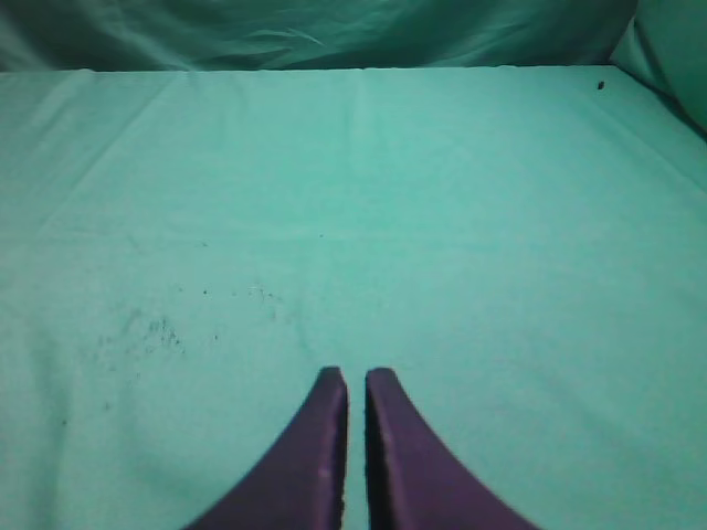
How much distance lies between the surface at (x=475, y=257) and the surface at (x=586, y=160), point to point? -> about 17.4 cm
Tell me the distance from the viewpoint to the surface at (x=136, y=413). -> about 28.4 cm
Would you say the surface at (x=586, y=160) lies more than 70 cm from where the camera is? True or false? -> false
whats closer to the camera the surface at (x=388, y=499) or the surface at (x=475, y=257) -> the surface at (x=388, y=499)
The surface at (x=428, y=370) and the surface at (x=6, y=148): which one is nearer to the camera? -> the surface at (x=428, y=370)
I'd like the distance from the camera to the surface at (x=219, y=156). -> about 51.0 cm
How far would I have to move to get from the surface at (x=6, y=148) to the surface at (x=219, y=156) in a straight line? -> about 22.1 cm
